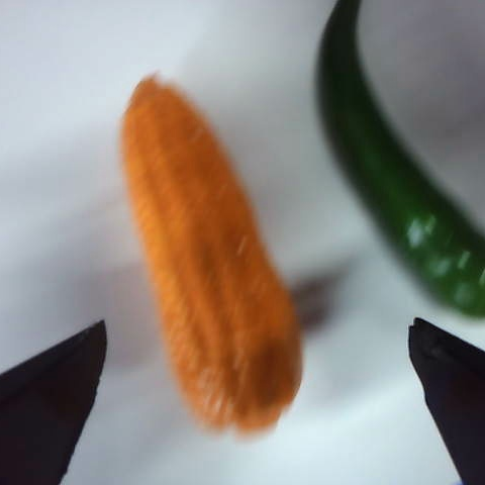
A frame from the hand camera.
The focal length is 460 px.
Is it false that the cucumber sits left of the photo's centre? Return JSON.
Answer: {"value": "yes"}
Copying the photo's arrangement of the corn and the cucumber onto a shelf, which side would the cucumber occupy, left or right? Return JSON.
Answer: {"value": "right"}
If you read the image row by row starting at the bottom edge, which of the cucumber or the corn comes up first? Return JSON.
Answer: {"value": "the corn"}
